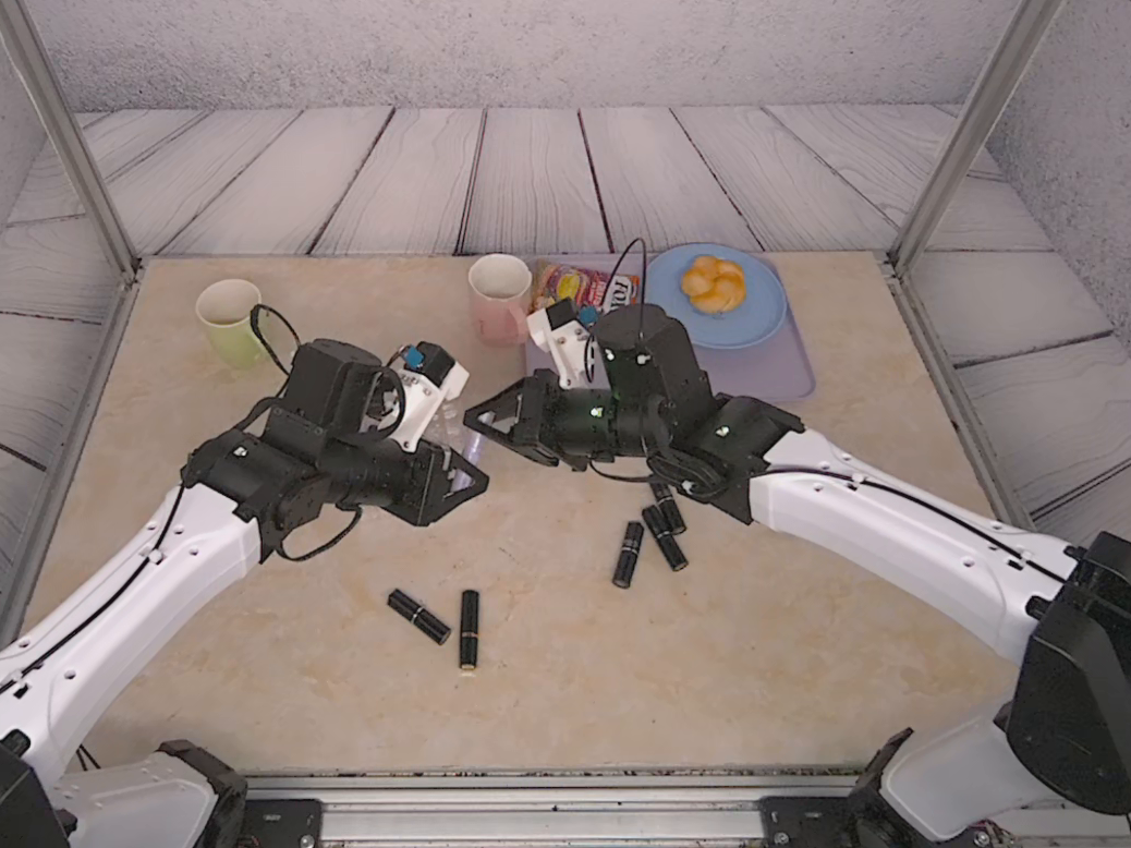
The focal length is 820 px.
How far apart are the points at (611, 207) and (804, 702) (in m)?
0.674
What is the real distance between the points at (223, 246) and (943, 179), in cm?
104.1
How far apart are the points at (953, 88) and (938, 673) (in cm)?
70.4
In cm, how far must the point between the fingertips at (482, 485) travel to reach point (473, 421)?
6.4
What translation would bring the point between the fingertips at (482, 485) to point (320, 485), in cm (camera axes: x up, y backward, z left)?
3.3, 16.5, 11.9
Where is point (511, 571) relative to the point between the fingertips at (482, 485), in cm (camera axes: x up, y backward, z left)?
-12.9, -16.3, -3.5
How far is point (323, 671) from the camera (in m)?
0.856
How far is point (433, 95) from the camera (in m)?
1.065
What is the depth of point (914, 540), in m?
0.491
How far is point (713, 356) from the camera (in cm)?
113.5
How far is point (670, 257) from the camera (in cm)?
120.9
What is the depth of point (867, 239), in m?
1.256
